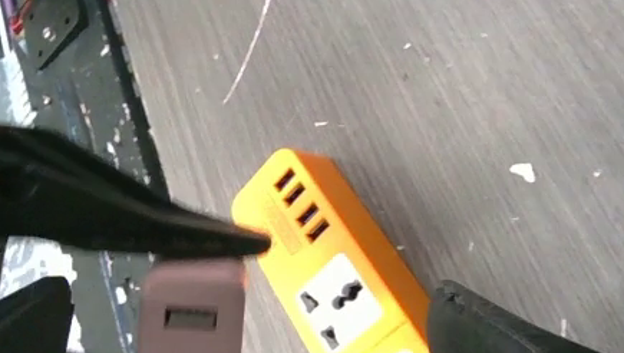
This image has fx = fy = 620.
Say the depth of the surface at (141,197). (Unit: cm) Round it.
Depth: 18 cm.

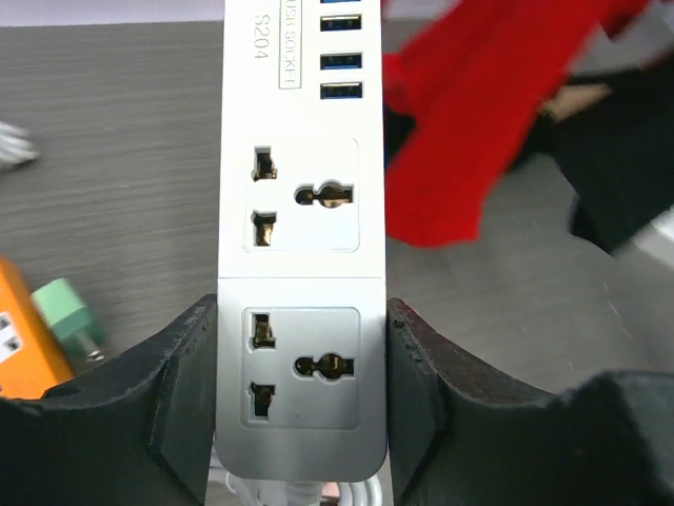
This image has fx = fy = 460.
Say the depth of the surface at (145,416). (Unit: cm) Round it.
Depth: 7 cm.

